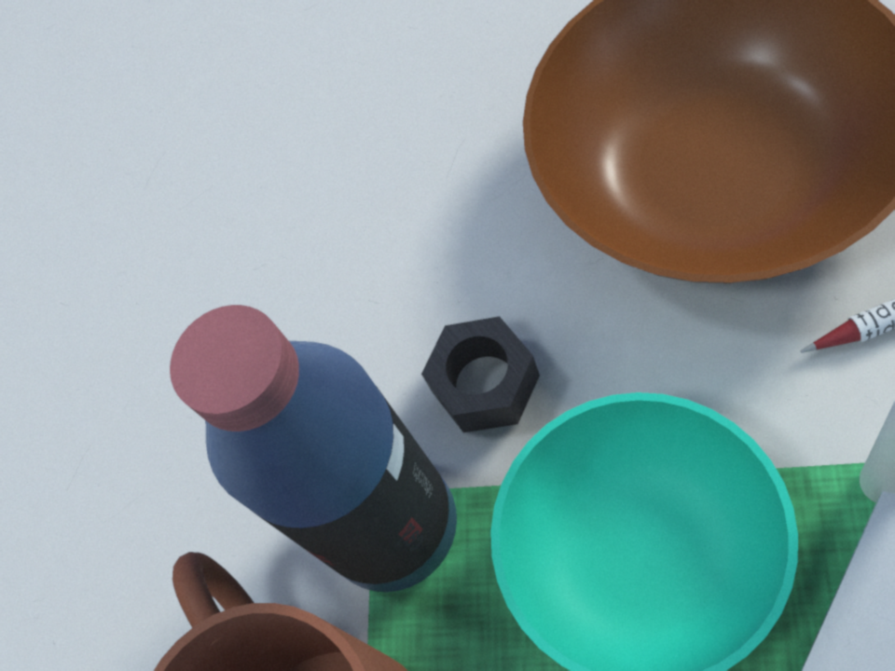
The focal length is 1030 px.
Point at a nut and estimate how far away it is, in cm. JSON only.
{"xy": [468, 349], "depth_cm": 41.5}
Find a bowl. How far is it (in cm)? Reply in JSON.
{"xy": [644, 538], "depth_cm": 37.5}
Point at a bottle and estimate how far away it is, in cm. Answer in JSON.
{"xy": [314, 448], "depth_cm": 28.0}
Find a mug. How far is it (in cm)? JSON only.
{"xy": [255, 630], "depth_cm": 33.0}
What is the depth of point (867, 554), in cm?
34.6
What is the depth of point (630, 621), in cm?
36.4
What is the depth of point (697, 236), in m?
0.422
